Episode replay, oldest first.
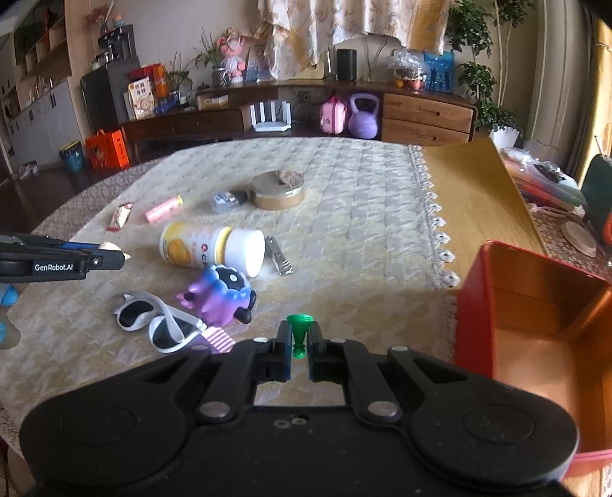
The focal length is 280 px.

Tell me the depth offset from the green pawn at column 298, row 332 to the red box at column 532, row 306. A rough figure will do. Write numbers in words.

Three inches

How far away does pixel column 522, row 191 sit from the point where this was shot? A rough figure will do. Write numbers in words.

Fifteen inches

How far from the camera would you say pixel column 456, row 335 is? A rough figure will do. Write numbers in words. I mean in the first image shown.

Eight inches

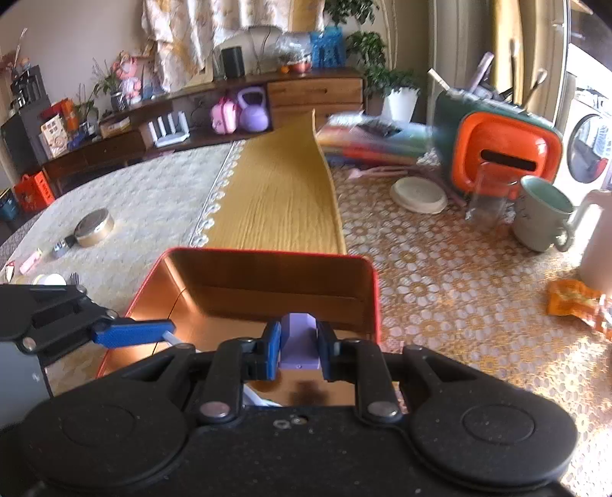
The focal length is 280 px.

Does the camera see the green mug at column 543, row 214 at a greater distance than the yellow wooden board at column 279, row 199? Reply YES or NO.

NO

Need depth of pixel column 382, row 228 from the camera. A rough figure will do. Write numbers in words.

Thirteen inches

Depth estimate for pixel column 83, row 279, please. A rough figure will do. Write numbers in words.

Twelve inches

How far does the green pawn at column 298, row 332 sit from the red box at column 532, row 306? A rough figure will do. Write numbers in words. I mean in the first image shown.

Ten inches

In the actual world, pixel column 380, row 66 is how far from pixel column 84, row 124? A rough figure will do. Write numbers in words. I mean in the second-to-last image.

One hundred five inches

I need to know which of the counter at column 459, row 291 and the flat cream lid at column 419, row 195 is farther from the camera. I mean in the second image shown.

The flat cream lid

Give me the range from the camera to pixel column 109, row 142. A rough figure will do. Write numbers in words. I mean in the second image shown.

Fifty-eight inches

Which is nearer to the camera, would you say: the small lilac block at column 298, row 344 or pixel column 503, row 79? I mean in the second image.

The small lilac block at column 298, row 344

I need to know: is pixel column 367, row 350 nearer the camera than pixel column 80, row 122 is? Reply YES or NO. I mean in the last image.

YES

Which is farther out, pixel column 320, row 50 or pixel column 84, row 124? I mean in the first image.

Pixel column 84, row 124

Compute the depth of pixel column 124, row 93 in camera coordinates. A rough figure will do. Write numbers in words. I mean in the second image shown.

Fifty-five inches

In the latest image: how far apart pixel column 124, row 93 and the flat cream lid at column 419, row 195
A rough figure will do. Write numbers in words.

Seventy-nine inches

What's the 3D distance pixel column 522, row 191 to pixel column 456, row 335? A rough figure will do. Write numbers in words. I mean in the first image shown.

Fifteen inches

